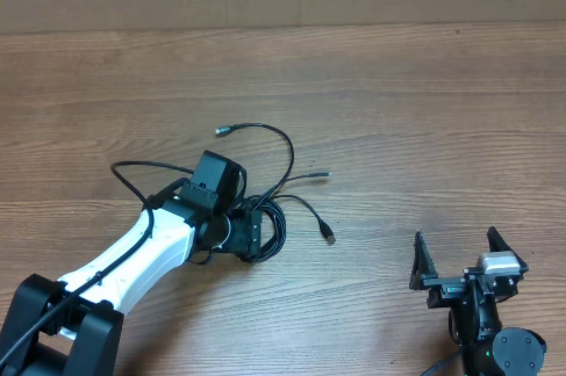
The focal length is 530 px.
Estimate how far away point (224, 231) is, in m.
0.759
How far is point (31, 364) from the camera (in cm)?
45.4
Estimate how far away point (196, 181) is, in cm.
68.9
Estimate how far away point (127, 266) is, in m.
0.509
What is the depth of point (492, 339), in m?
0.596
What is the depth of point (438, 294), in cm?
68.6
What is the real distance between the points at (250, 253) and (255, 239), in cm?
2.2
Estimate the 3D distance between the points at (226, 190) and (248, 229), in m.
0.099
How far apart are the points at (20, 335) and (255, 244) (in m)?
0.415
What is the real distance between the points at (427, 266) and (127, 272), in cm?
40.4
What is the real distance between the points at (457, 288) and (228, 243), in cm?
32.3
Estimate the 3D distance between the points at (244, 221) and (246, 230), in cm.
1.5
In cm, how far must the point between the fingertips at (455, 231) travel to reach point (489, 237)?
4.9
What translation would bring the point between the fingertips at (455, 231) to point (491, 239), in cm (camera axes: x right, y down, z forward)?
4.8, 1.1, -0.6
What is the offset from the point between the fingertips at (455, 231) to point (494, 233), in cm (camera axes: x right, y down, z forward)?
4.7, 0.2, -1.9
